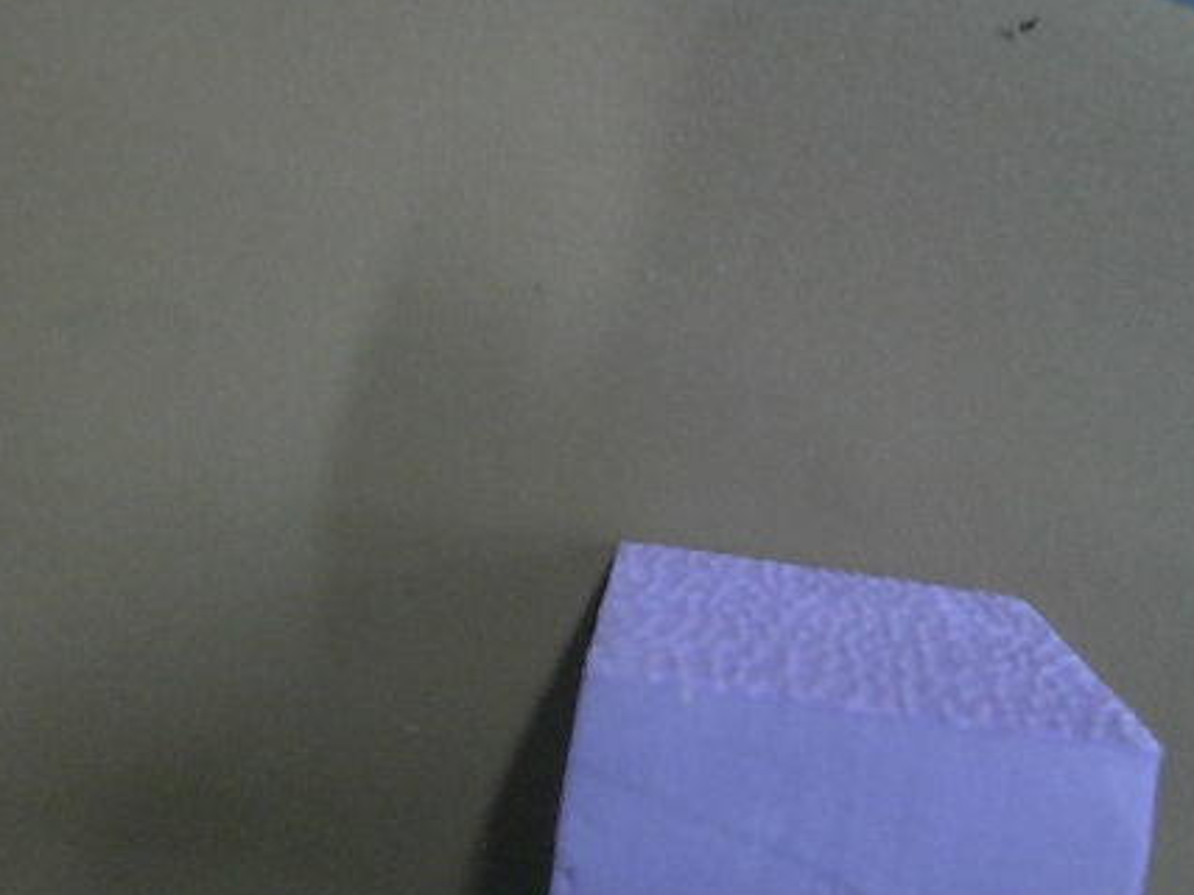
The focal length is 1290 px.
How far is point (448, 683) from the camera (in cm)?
19.2
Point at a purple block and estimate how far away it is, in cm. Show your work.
Location: (859, 798)
Edge pixels: (570, 779), (1146, 859)
Span in pixels = √((1146 - 570)² + (859 - 779)²) = 582 px
True span ≈ 6.0 cm
Depth = focal length × true span / span in pixels = 1290 × 6.0 / 582 = 13.3 cm
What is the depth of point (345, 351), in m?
0.189
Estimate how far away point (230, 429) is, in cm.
18.9
